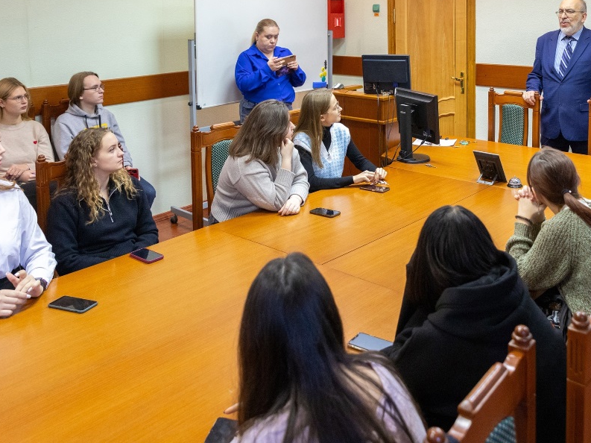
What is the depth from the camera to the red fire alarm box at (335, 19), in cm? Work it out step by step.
Edge pixels: (336, 0), (336, 39)
Real span across the view ≈ 40.2 cm
Span in pixels = 39 - 0 = 39 px
Focal length ≈ 690 px
Distance from the camera = focal length * real span / span in pixels = 690 * 40.2 / 39 = 711.2 cm
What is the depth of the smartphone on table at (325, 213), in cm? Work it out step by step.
Edge pixels: (310, 209), (339, 215)
Real span across the view ≈ 13.0 cm
Span in pixels = sqrt((339 - 310)^2 + (215 - 209)^2) = 30 px
Distance from the camera = focal length * real span / span in pixels = 690 * 13.0 / 30 = 299.0 cm
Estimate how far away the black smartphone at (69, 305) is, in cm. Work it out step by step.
Edge pixels: (48, 306), (97, 303)
Real span across the view ≈ 15.2 cm
Span in pixels = sqrt((97 - 48)^2 + (306 - 303)^2) = 49 px
Distance from the camera = focal length * real span / span in pixels = 690 * 15.2 / 49 = 214.0 cm
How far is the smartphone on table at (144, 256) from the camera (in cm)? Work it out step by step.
Edge pixels: (129, 253), (163, 258)
Real span across the view ≈ 12.6 cm
Span in pixels = sqrt((163 - 129)^2 + (258 - 253)^2) = 34 px
Distance from the camera = focal length * real span / span in pixels = 690 * 12.6 / 34 = 255.7 cm
